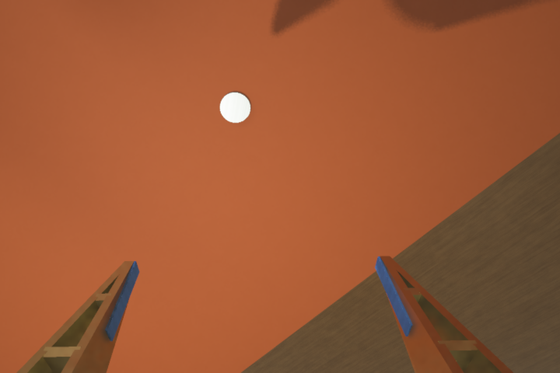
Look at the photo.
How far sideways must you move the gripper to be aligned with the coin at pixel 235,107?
left: 13 mm

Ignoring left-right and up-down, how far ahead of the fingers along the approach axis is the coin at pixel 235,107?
152 mm

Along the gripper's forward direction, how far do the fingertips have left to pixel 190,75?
155 mm

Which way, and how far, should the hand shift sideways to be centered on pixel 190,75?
left: 44 mm

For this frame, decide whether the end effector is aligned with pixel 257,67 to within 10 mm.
no

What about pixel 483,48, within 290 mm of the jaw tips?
yes

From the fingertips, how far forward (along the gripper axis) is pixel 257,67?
155 mm

